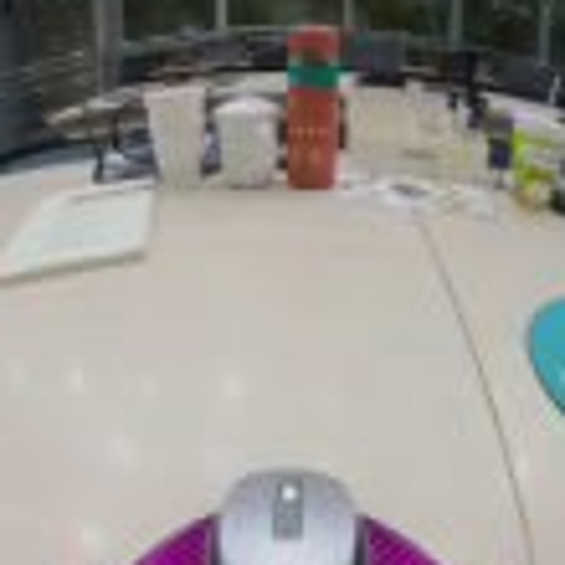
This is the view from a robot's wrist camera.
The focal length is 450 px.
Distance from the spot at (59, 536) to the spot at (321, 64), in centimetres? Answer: ~54.6 centimetres
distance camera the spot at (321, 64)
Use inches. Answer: About 20.3 inches from the camera.
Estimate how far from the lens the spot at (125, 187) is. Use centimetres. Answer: Roughly 61.2 centimetres.
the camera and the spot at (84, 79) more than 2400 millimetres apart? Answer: yes
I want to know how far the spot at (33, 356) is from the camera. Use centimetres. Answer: About 30.7 centimetres from the camera.
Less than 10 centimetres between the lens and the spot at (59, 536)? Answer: no
